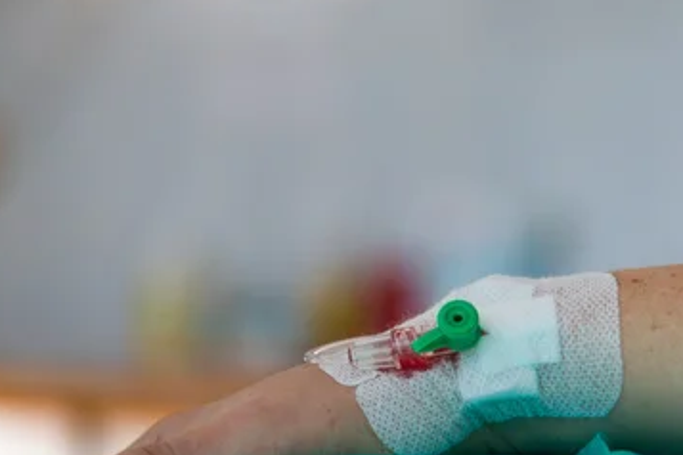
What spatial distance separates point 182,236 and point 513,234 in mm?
705

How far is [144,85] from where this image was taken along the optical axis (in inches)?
102

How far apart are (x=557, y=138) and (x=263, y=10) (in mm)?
661

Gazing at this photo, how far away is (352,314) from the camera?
2.35 meters

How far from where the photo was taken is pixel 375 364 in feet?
2.15

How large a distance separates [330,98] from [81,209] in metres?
0.61

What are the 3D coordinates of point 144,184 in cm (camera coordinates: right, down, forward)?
(-40, -9, 260)

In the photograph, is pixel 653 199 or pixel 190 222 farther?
pixel 190 222

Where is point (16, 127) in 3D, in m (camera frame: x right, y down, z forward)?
(-0.69, -0.21, 2.71)

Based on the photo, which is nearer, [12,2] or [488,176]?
[488,176]

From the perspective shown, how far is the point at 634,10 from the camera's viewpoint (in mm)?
2106

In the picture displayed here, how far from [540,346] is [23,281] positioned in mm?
2276

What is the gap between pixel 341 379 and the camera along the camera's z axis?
2.14ft

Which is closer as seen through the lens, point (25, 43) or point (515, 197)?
point (515, 197)

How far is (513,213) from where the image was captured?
88.0 inches

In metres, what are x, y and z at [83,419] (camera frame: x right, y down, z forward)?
(-0.48, 0.35, 2.36)

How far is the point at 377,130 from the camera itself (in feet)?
7.83

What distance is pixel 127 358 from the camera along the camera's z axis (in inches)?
103

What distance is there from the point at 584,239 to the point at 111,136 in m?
1.01

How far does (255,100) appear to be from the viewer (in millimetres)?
2499

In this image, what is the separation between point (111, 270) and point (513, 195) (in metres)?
0.89
